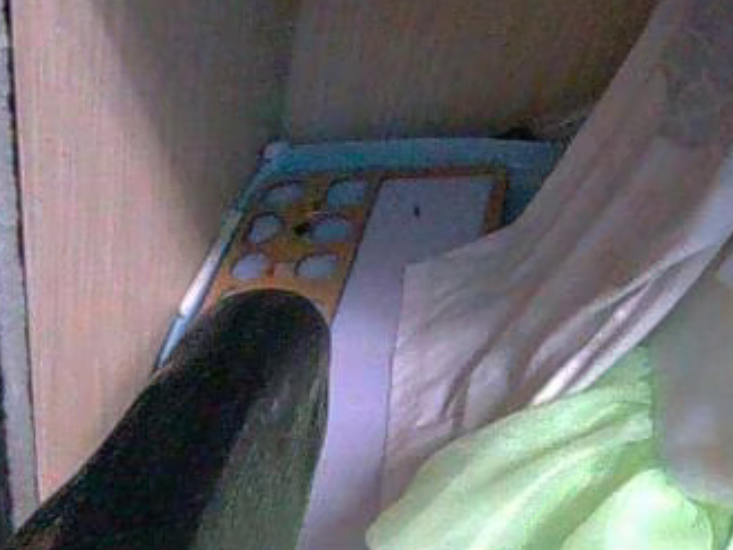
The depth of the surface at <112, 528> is 64 mm.
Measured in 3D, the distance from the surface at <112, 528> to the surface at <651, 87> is 434 mm.
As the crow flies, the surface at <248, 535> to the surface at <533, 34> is 576 mm.
